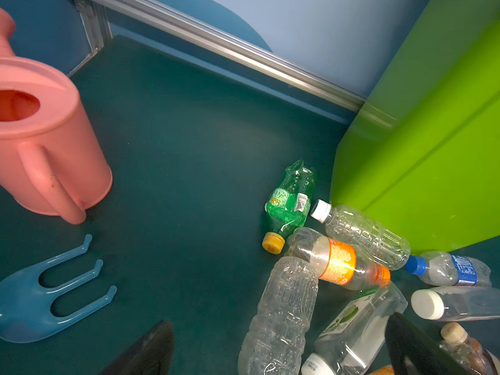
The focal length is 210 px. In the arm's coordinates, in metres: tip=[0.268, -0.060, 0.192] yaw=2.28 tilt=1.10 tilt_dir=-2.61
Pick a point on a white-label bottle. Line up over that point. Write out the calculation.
White-label bottle: at (353, 321)
Where the gripper would land: (216, 348)
Gap right in the image ≈ 0.149 m
Gap up in the image ≈ 0.024 m
Image right, in the arm's axes = (cos(yaw), sin(yaw)) = (cos(2.28), sin(2.28)) = (-0.651, 0.759)
Image up, in the arm's axes = (-sin(yaw), cos(yaw)) = (-0.759, -0.651)
Move = gap right × image right + gap up × image up = 0.149 × (-0.651, 0.759) + 0.024 × (-0.759, -0.651) = (-0.115, 0.097) m
Goal = tip + move = (0.268, -0.060) + (-0.115, 0.097) = (0.153, 0.037) m
Length of the move = √((-0.115)² + 0.097²) = 0.150 m
Lined up before the move (within 0.02 m)? 0.150 ≥ 0.02, so no
